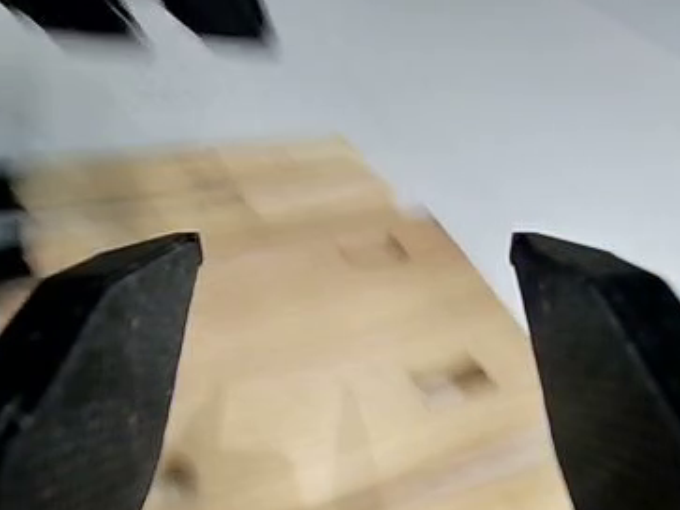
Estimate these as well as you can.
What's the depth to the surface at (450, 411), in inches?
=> It's roughly 9.2 inches from the lens.
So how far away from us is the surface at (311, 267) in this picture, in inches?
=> Approximately 11.5 inches.
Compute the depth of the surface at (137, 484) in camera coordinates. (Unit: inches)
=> Close to 3.2 inches.
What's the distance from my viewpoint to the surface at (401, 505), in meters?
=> Somewhere near 0.209 meters.
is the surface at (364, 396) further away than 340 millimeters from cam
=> No.
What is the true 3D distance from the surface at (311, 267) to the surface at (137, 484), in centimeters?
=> About 21.3 centimeters apart.
